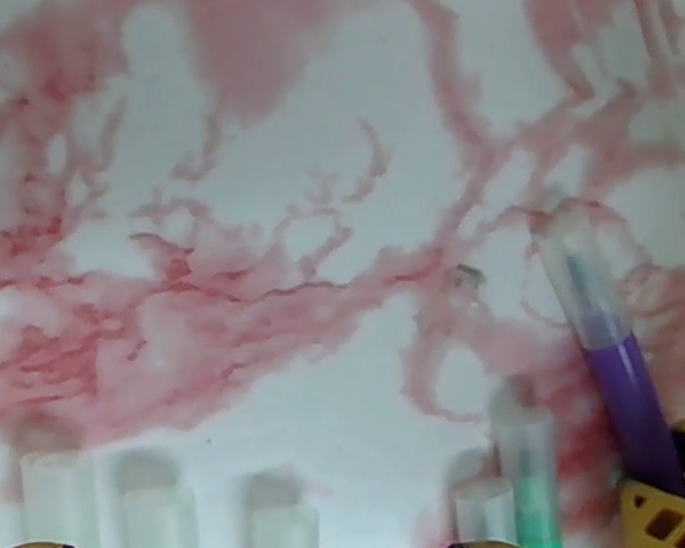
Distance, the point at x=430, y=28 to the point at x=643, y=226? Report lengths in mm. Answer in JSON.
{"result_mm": 91}
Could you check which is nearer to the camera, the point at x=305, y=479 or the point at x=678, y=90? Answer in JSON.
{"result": "point at x=305, y=479"}
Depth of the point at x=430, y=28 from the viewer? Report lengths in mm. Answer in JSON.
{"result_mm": 201}
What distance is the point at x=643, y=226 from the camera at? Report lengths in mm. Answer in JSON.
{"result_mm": 238}
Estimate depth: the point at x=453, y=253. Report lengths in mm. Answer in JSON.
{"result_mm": 207}
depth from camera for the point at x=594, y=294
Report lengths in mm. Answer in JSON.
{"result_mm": 230}
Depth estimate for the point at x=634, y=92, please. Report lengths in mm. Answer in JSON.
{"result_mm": 234}
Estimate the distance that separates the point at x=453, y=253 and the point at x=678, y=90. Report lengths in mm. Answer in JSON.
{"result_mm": 101}
